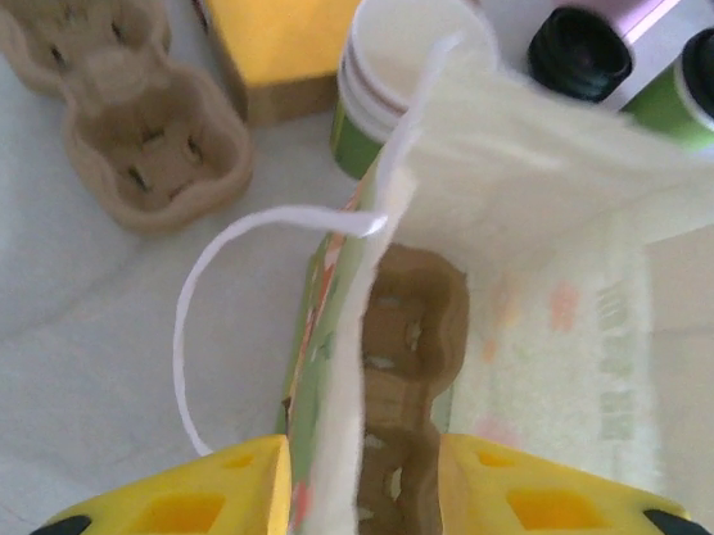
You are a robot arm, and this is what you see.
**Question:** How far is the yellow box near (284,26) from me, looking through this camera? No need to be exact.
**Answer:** About 15 inches.

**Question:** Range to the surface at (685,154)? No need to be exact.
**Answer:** 7 inches from the camera.

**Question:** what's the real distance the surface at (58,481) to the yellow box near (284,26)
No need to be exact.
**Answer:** Close to 14 inches.

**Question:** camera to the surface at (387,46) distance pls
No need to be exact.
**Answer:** It's roughly 11 inches from the lens.

